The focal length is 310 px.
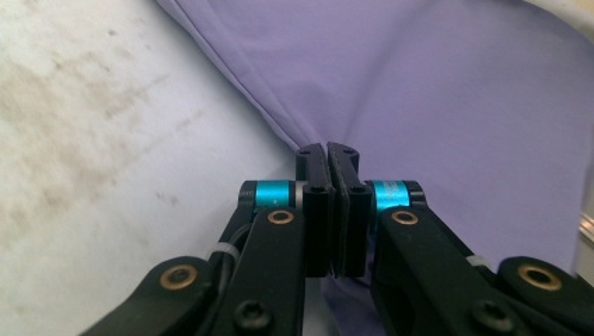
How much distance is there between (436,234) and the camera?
0.215 ft

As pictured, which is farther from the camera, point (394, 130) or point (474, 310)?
point (394, 130)

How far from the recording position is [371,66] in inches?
5.96

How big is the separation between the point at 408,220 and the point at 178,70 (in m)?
0.108

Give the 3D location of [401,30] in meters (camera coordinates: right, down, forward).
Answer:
(0.060, -0.079, 0.174)

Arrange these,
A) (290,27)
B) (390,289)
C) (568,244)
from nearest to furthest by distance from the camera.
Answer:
(390,289), (568,244), (290,27)

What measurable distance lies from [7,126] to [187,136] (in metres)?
0.057

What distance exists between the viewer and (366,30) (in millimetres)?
165

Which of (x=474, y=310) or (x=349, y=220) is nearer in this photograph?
(x=474, y=310)

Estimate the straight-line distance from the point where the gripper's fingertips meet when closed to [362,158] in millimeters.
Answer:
18

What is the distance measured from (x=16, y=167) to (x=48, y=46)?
0.178ft

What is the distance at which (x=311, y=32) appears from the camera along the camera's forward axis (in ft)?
0.496

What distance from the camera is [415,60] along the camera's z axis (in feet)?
0.540

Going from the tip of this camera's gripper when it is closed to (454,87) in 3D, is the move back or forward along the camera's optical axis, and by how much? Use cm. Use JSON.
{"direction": "forward", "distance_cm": 4.8}

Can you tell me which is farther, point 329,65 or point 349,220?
point 329,65

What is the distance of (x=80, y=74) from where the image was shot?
116mm

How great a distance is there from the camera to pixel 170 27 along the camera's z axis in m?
0.138

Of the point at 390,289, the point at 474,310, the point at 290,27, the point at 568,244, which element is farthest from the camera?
the point at 290,27

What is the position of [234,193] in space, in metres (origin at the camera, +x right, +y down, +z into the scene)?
(-0.022, 0.009, 0.106)

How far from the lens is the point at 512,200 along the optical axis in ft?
0.402

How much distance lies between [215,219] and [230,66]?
0.199 feet

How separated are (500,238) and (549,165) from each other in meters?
0.064

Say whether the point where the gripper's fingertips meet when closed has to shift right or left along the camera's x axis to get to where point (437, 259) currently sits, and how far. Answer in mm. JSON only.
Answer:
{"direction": "right", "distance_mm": 18}

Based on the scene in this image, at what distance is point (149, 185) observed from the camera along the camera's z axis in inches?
3.99

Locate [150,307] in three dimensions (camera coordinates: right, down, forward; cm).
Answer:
(-2.5, 2.3, 5.1)

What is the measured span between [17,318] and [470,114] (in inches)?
7.39

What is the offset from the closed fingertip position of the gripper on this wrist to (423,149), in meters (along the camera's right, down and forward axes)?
(0.043, -0.015, 0.014)
